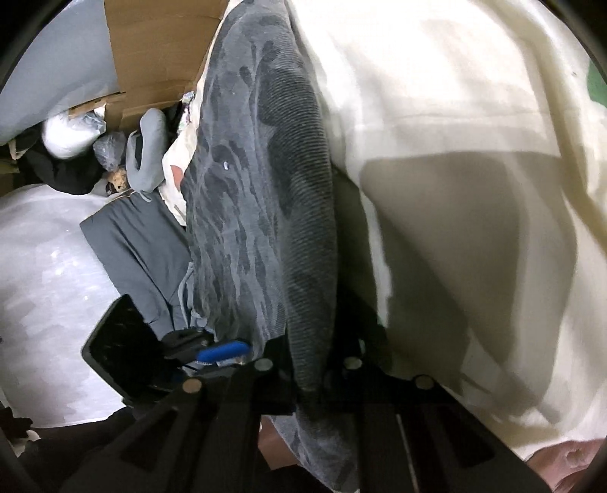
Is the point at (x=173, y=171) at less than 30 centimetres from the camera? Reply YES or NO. NO
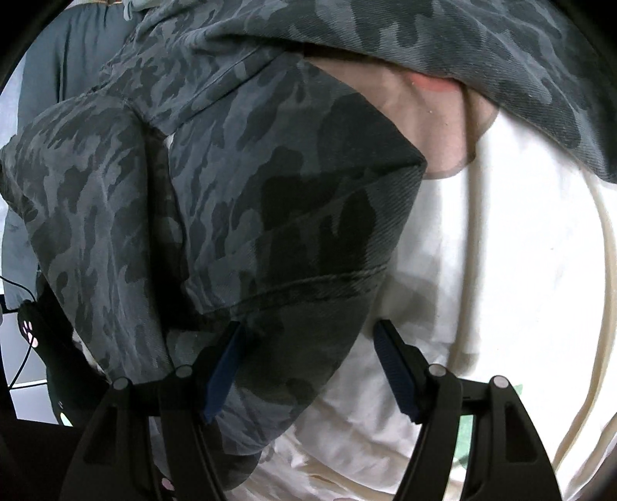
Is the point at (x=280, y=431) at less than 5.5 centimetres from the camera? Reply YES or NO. NO
